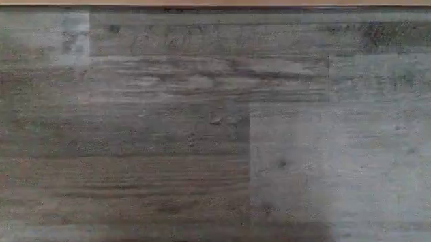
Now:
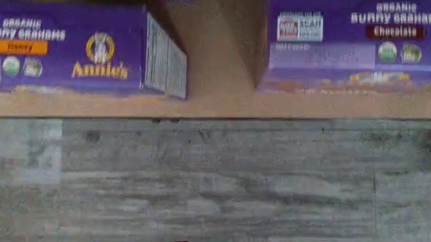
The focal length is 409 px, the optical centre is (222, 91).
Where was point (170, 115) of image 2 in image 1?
[177, 4]
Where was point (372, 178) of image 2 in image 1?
[326, 59]
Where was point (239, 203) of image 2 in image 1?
[227, 79]
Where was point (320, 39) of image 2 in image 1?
out of view
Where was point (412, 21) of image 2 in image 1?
out of view
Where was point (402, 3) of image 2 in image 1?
out of view
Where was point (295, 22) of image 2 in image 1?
out of view
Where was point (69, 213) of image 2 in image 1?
[97, 88]
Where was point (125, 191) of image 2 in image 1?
[141, 71]
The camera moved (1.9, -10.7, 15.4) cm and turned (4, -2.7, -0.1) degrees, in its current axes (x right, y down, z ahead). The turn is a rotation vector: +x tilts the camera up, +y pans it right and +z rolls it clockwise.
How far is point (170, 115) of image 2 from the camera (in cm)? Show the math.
In image 1: (177, 4)
Lens distortion: small
Without the rotation = (177, 4) rotated by (-4, 2.7, 0.1) degrees = (197, 34)
Parallax in y = 34 − 115 = -81 px
Pixels from centre = 34 − 91 = -57 px
Depth = (focal length × move down − pixels from centre × move ahead) / parallax = (409 × (-10.7) − (-57) × 15.4) / (-81) = (-4376.3 − (-877.8)) / (-81) = -3498.5 / (-81) = 43.2 cm
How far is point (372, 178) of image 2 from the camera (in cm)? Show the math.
In image 1: (326, 59)
Lens distortion: small
Without the rotation = (326, 59) rotated by (-4, 2.7, 0.1) degrees = (346, 88)
Parallax in y = 88 − 178 = -90 px
Pixels from centre = 88 − 91 = -3 px
Depth = (focal length × move down − pixels from centre × move ahead) / parallax = (409 × (-10.7) − (-3) × 15.4) / (-90) = (-4376.3 − (-46.2)) / (-90) = -4330.1 / (-90) = 48.1 cm
